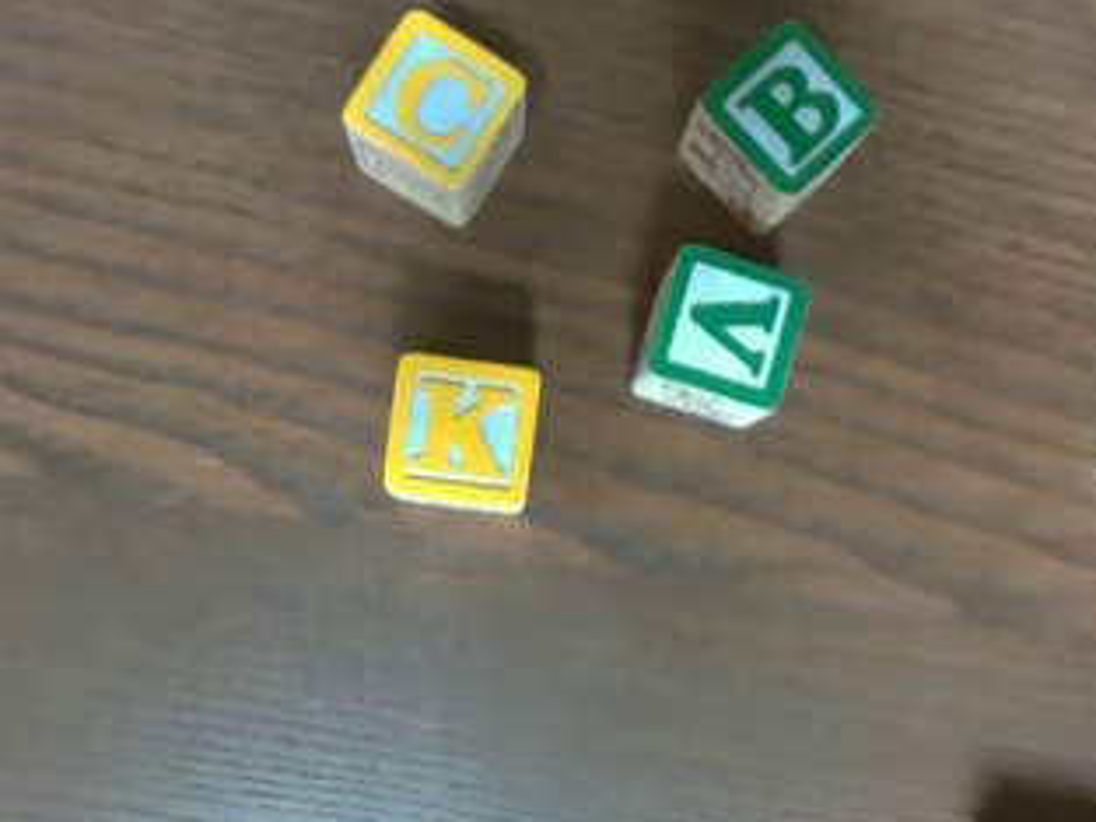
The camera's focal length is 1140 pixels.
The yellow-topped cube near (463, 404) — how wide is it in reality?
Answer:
30 millimetres.
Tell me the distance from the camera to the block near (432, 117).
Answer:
242 millimetres.
